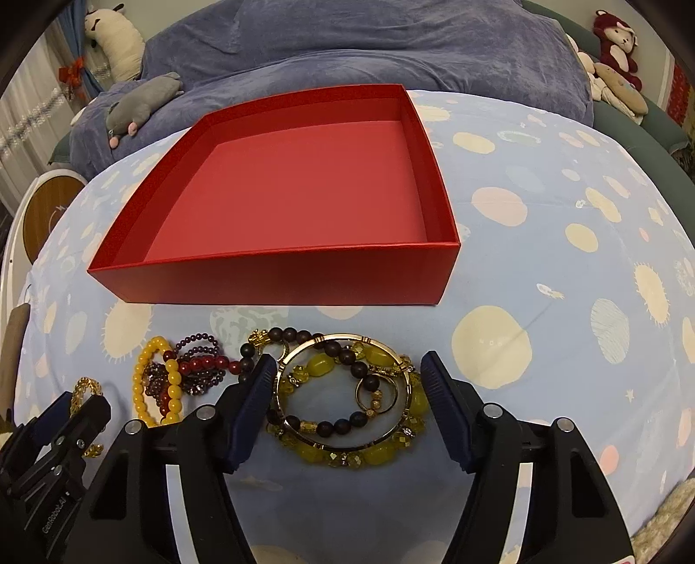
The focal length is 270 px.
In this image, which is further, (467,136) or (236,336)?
(467,136)

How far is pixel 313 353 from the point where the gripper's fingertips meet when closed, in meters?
0.02

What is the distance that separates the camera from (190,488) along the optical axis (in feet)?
0.14

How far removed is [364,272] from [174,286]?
11.2 centimetres

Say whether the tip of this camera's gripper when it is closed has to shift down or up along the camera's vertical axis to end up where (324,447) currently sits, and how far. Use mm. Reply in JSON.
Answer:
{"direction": "down", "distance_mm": 33}

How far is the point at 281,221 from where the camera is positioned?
0.615 ft

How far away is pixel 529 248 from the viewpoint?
0.506 ft

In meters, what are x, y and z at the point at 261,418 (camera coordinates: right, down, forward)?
(-0.033, 0.049, 0.092)

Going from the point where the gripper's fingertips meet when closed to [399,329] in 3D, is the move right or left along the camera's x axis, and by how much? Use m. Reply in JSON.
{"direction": "right", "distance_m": 0.025}

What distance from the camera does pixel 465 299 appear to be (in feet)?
0.46

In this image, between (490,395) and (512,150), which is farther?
(512,150)

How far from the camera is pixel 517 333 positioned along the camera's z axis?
126mm

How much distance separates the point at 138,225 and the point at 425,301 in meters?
0.24

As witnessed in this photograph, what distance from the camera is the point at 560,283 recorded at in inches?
5.42

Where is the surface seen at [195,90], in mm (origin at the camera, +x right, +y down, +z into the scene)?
(-671, -883, 784)

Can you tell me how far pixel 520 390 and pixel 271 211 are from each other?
0.667 ft

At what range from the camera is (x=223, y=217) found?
20.0 cm

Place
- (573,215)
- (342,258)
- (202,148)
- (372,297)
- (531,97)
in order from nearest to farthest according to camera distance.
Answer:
(342,258), (372,297), (573,215), (202,148), (531,97)

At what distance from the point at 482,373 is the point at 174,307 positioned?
0.642 feet

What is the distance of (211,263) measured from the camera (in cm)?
11.4

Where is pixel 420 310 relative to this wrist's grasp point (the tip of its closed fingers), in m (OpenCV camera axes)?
(0.037, -0.027, 0.012)

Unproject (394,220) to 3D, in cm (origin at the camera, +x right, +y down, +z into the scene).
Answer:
(3.1, -4.8, 17.6)

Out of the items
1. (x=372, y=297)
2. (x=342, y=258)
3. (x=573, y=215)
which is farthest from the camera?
(x=573, y=215)

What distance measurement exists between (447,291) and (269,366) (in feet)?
0.33

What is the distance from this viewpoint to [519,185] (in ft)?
0.63

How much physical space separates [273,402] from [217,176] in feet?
0.77

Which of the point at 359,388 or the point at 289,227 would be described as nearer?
the point at 359,388
